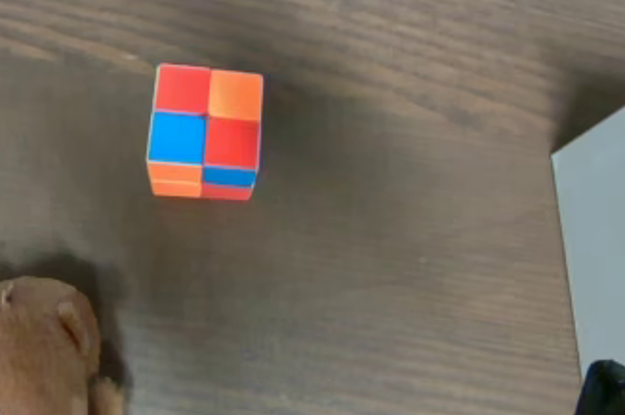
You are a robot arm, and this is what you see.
If this photo were mirrored horizontally, which would appear on the right, the cube at (204, 128) or the brown furry plush toy?
the brown furry plush toy
If the cube at (204, 128) and the brown furry plush toy were both pushed leftward across the camera's view, which of the cube at (204, 128) or the brown furry plush toy would be in the lead?
the brown furry plush toy
